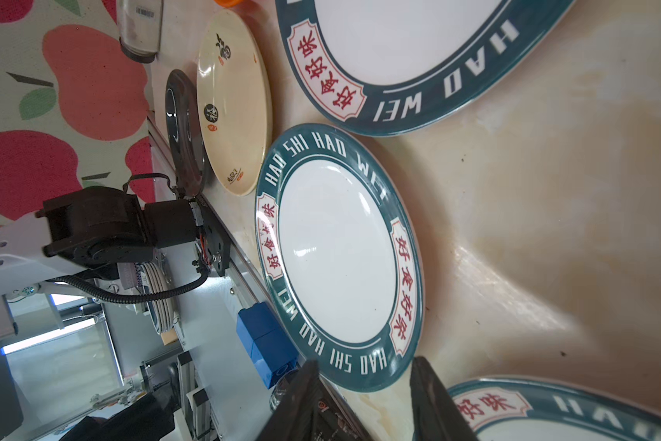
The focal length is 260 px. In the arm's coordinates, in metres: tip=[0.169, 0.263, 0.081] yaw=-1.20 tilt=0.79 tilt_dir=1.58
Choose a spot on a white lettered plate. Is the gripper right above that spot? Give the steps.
White lettered plate: at (335, 236)
Where the gripper would land: (445, 300)
Error right in the picture ~ -0.085 m
Error up in the picture ~ 0.020 m
Picture right, in the arm's axes = (cos(yaw), sin(yaw)) = (cos(-1.20), sin(-1.20)) = (0.362, -0.932)
Picture up, in the arm's axes = (-sin(yaw), cos(yaw)) = (0.932, 0.362)
Move = error right * picture right + error up * picture up = -0.085 * (0.362, -0.932) + 0.020 * (0.932, 0.362) = (-0.012, 0.086) m
Goal = tip + move = (0.169, 0.263) + (-0.012, 0.086) = (0.157, 0.349) m
Length of the move = sqrt((-0.012)**2 + 0.086**2) = 0.087 m
Lined up (within 0.02 m)? 0.087 >= 0.02, so no
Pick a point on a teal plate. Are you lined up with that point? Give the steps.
Teal plate: at (389, 64)
Where the gripper would land: (445, 300)
Error right in the picture ~ -0.035 m
Error up in the picture ~ 0.116 m
Picture right, in the arm's axes = (cos(yaw), sin(yaw)) = (cos(-1.20), sin(-1.20)) = (0.362, -0.932)
Picture up, in the arm's axes = (-sin(yaw), cos(yaw)) = (0.932, 0.362)
Move = error right * picture right + error up * picture up = -0.035 * (0.362, -0.932) + 0.116 * (0.932, 0.362) = (0.095, 0.075) m
Goal = tip + move = (0.169, 0.263) + (0.095, 0.075) = (0.264, 0.338) m
Length of the move = sqrt(0.095**2 + 0.075**2) = 0.121 m
Lined up (within 0.02 m)? 0.121 >= 0.02, so no
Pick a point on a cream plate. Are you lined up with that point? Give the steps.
Cream plate: at (234, 101)
Where the gripper would land: (445, 300)
Error right in the picture ~ -0.240 m
Error up in the picture ~ 0.127 m
Picture right, in the arm's axes = (cos(yaw), sin(yaw)) = (cos(-1.20), sin(-1.20)) = (0.362, -0.932)
Picture up, in the arm's axes = (-sin(yaw), cos(yaw)) = (0.932, 0.362)
Move = error right * picture right + error up * picture up = -0.240 * (0.362, -0.932) + 0.127 * (0.932, 0.362) = (0.031, 0.270) m
Goal = tip + move = (0.169, 0.263) + (0.031, 0.270) = (0.200, 0.533) m
Length of the move = sqrt(0.031**2 + 0.270**2) = 0.272 m
Lined up (within 0.02 m)? 0.272 >= 0.02, so no
